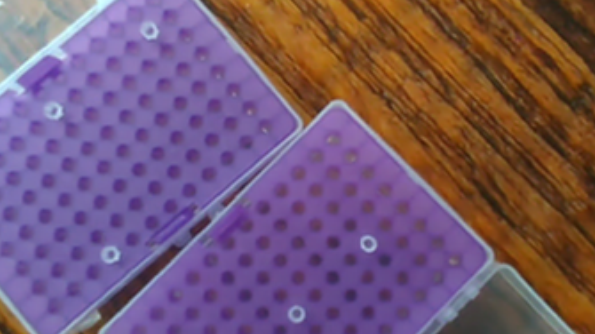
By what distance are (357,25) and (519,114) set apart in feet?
0.252

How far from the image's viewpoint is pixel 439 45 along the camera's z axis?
1.098 feet

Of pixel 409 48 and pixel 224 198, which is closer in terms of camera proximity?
pixel 224 198

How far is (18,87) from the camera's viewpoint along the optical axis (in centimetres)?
29.2

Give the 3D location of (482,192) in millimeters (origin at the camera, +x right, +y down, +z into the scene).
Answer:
(76, 11, 328)

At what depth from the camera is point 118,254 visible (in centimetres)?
28.5

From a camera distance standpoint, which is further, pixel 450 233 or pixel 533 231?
pixel 533 231

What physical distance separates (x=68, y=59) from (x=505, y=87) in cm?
17.3

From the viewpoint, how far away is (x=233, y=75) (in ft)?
0.956

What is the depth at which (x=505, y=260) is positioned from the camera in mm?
324

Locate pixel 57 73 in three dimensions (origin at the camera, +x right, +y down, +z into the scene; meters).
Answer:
(-0.086, -0.033, 0.294)

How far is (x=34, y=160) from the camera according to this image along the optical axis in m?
0.291

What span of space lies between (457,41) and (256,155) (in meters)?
0.105

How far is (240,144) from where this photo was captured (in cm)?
28.9

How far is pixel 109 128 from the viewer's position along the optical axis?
0.291 metres

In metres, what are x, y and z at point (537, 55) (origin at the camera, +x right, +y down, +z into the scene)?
(0.100, -0.046, 0.332)

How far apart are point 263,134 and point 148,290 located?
0.225ft

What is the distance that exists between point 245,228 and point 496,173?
0.364 feet

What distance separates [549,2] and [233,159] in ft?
0.497

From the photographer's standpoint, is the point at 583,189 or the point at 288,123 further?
the point at 583,189

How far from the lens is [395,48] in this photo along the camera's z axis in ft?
1.101
